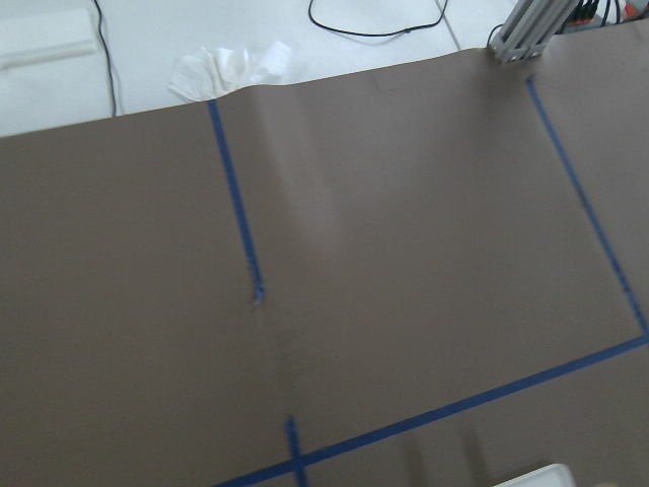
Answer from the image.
Question: Which of these two is further from the camera: pixel 304,15, pixel 374,334?
Answer: pixel 304,15

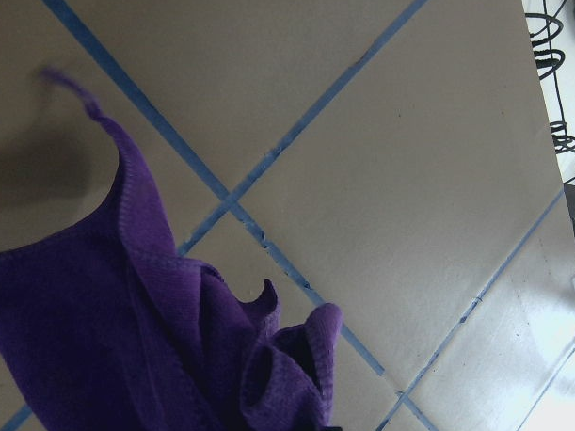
Question: Which of these two is further from the camera: pixel 86,261, pixel 540,314?
Answer: pixel 540,314

